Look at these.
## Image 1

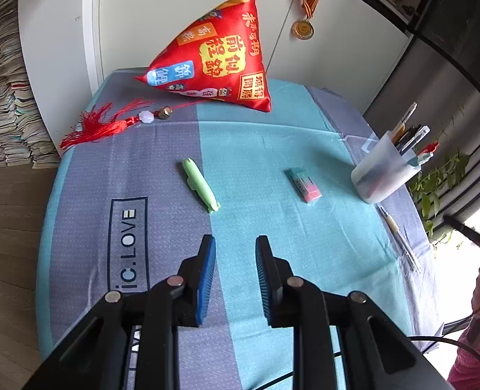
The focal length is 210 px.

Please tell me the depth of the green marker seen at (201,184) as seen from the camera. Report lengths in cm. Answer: 21.0 centimetres.
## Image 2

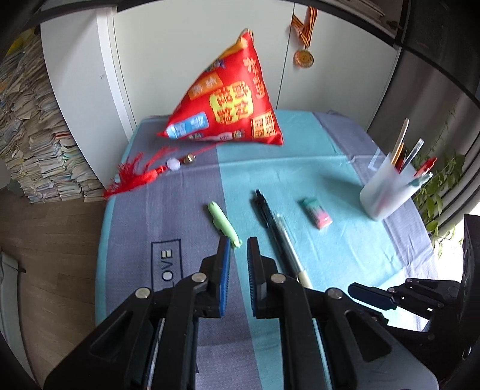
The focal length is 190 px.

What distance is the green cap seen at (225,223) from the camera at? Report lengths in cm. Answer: 21.8 centimetres.
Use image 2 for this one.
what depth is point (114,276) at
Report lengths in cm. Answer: 16.9 centimetres.
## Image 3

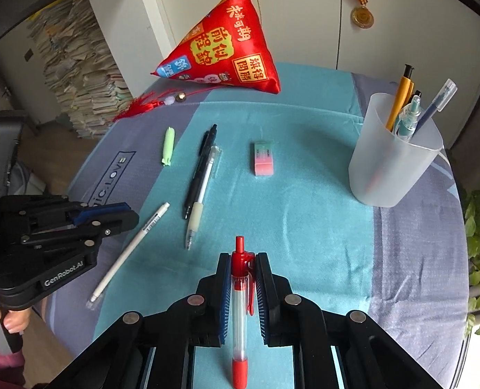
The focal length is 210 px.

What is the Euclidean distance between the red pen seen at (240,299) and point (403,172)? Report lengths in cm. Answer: 15.7 centimetres.
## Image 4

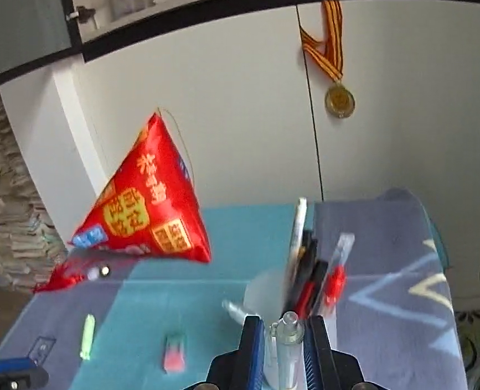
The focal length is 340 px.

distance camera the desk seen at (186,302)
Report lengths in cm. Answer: 38.9 centimetres.
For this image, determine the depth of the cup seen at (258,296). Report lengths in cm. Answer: 26.2 centimetres.
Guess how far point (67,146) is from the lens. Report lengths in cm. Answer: 76.2 centimetres.
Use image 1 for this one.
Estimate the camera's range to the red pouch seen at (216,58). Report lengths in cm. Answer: 21.7 centimetres.
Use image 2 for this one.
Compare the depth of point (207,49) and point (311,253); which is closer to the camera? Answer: Point (311,253).
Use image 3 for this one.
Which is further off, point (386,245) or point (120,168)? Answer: Point (120,168).
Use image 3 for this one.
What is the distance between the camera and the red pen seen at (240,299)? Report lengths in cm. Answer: 11.4 centimetres.
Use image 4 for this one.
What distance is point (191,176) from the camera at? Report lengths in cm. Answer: 79.7 centimetres.
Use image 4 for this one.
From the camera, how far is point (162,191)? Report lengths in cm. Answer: 43.5 centimetres.
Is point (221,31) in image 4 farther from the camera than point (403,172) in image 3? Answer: Yes.
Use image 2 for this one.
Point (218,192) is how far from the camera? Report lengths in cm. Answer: 25.4 centimetres.
